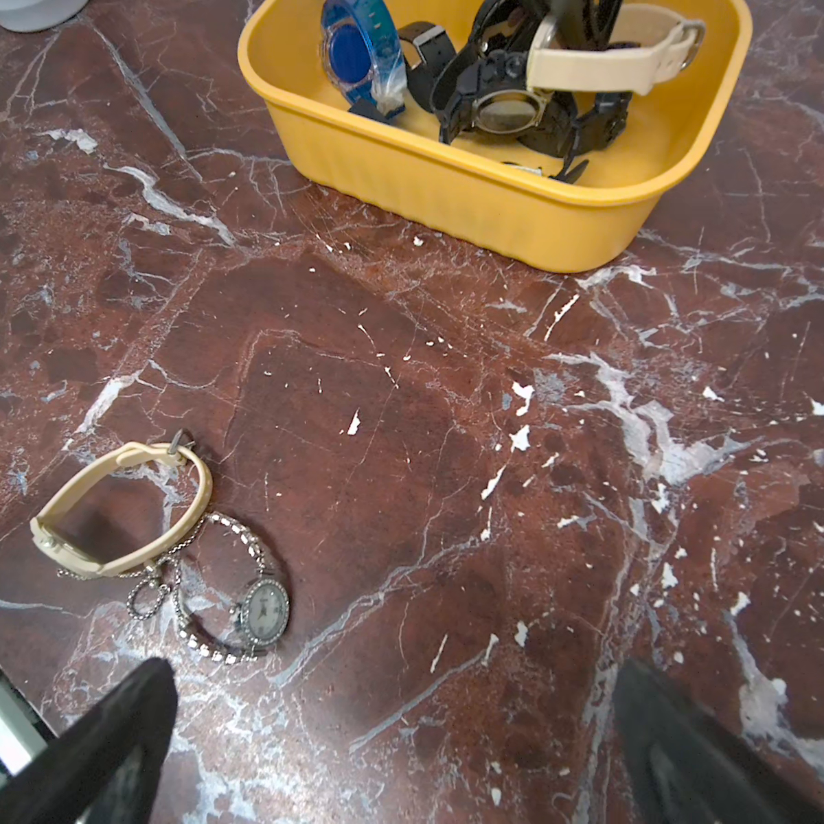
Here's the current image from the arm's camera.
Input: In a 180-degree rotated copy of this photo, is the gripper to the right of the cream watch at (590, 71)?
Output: yes
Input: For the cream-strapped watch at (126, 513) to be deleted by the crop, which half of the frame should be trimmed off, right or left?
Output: left
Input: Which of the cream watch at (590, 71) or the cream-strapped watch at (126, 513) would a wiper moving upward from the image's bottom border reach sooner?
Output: the cream-strapped watch
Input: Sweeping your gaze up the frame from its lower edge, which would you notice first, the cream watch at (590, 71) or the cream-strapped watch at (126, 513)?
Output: the cream-strapped watch
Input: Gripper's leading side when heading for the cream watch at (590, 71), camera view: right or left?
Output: right
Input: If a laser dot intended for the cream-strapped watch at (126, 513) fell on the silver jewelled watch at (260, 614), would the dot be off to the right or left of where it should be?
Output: right
